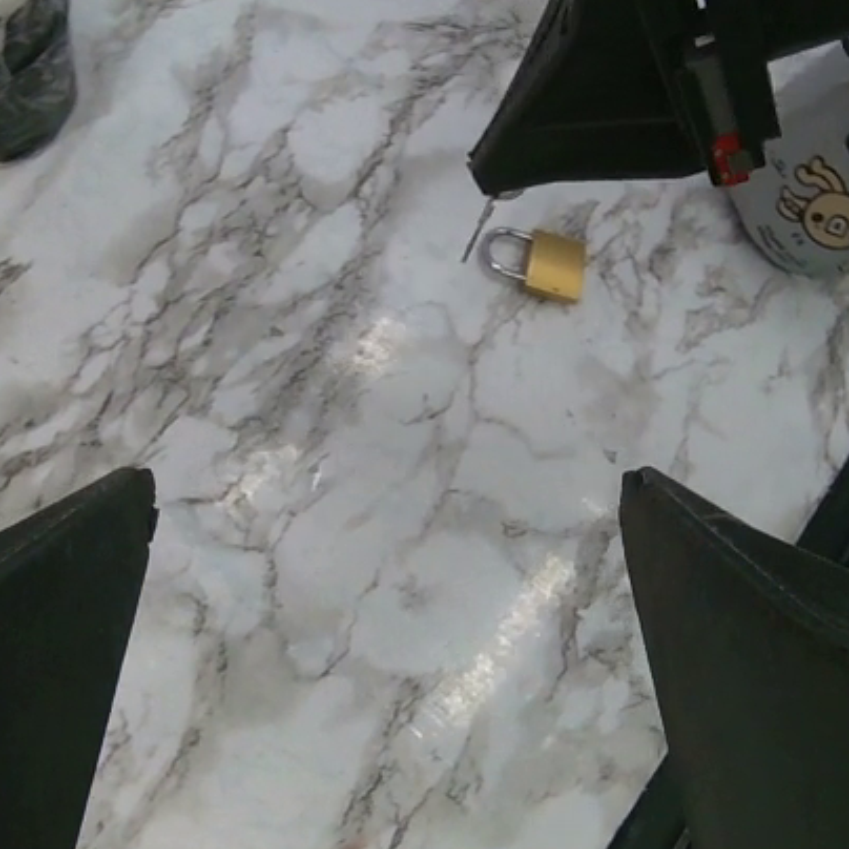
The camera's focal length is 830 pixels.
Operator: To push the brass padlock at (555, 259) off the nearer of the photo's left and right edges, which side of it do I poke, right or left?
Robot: left
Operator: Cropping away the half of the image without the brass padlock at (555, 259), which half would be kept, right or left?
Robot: right
